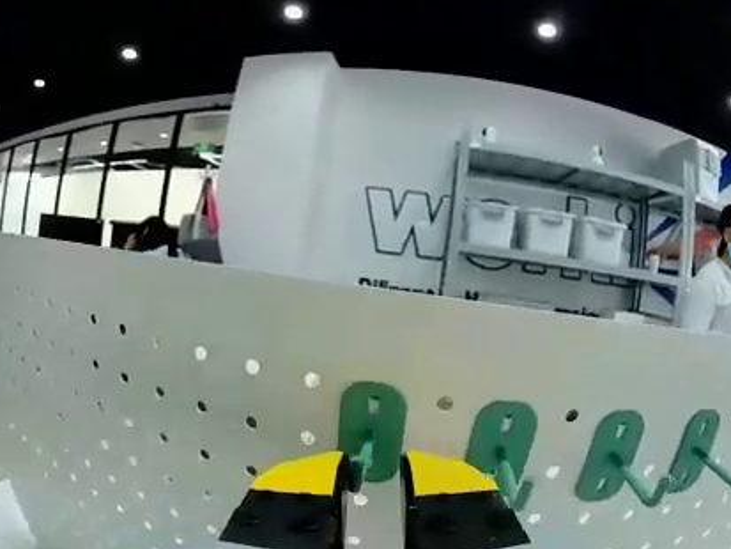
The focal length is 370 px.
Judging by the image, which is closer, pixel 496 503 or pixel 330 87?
pixel 496 503

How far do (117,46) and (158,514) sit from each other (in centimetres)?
428.1

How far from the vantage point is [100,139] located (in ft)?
11.649

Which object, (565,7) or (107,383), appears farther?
(565,7)

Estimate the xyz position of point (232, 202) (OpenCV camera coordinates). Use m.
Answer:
(-0.926, -0.501, 2.466)

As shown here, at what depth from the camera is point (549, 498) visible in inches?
4.86

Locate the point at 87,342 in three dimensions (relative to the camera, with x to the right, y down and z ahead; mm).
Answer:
(-155, 37, 164)

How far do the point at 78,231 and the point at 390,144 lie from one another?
7.670 ft

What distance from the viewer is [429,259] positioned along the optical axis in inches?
99.72

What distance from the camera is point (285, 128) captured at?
239.7 cm

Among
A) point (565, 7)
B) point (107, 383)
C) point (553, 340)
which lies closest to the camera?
point (553, 340)

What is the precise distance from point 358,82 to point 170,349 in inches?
113.03

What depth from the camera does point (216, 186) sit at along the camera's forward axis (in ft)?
8.158

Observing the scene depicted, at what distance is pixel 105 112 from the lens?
3520mm

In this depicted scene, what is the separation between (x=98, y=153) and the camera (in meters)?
3.552

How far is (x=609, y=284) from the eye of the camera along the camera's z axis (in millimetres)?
2301

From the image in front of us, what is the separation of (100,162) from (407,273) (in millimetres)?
3880

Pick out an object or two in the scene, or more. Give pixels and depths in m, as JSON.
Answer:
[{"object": "green hook", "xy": [367, 447], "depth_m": 0.127}, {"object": "pegboard", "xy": [119, 374], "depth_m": 0.160}]
